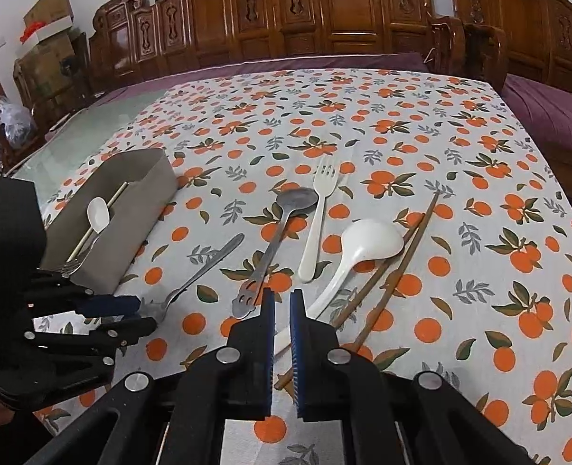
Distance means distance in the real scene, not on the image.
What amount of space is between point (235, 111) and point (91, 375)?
0.495 metres

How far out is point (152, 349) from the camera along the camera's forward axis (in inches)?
8.52

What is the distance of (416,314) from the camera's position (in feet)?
0.671

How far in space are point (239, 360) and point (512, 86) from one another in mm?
1114

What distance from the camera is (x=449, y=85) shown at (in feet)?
1.622

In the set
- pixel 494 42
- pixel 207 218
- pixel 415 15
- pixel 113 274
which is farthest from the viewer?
pixel 415 15

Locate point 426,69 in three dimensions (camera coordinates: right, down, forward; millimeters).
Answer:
(513, -588, 855)

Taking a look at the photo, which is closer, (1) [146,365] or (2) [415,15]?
(1) [146,365]

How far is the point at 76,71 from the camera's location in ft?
4.358

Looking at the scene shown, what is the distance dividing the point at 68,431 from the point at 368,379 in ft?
0.257

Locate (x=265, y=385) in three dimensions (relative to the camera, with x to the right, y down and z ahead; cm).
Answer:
(-0.5, 4.2, 7.2)

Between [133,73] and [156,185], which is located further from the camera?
[133,73]

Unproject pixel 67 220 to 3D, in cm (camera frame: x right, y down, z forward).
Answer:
(-28.6, -1.5, 30.5)

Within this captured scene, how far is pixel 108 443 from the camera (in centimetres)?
4.3

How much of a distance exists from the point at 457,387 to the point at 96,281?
0.322 metres

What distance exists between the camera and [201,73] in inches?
48.09

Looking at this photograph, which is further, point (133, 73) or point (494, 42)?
point (133, 73)

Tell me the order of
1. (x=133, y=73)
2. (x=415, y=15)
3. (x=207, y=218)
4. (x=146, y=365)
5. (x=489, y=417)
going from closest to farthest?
(x=489, y=417)
(x=146, y=365)
(x=207, y=218)
(x=415, y=15)
(x=133, y=73)

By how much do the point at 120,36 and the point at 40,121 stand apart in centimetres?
76.5

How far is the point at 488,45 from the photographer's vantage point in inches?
21.61

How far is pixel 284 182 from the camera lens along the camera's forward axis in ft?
1.104

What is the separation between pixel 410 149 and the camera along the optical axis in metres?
0.348

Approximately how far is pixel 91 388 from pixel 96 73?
7.416ft
